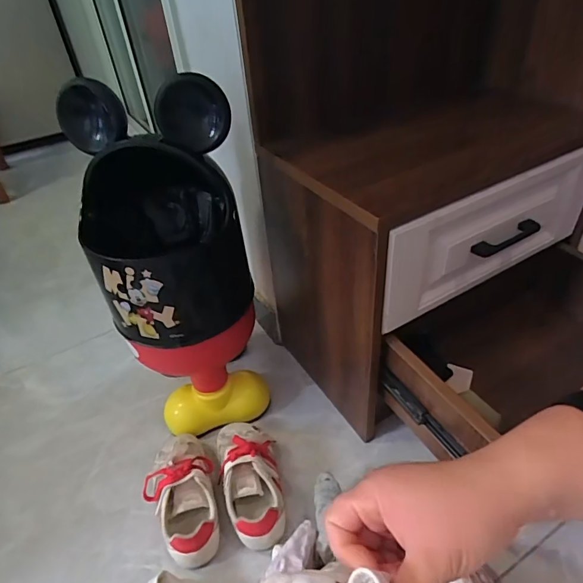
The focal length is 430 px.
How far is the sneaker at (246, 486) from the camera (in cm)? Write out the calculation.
Opposite edges: (241, 423), (263, 550)
True size across the view ≈ 20.4 cm
Size in pixels = √((263 - 241)² + (550 - 423)²) = 129 px
Distance = focal length × true size / size in pixels = 430 × 20.4 / 129 = 68.0 cm
